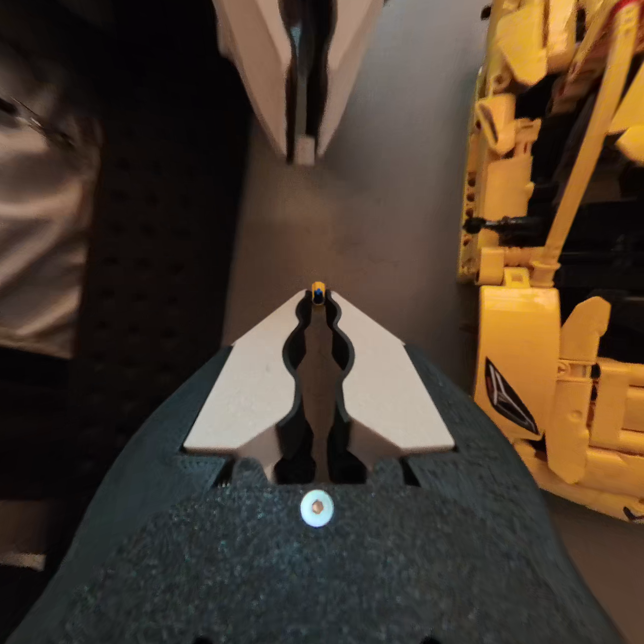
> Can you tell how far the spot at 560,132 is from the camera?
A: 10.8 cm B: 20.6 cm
A
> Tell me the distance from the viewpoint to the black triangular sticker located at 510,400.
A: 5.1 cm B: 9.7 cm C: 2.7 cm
B
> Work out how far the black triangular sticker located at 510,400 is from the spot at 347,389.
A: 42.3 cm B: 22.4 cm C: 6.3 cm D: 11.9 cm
C
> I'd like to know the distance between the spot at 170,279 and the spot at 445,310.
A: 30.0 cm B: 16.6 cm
B
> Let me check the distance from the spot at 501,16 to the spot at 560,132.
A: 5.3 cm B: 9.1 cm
A
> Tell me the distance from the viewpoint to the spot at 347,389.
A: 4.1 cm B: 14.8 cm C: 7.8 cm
C
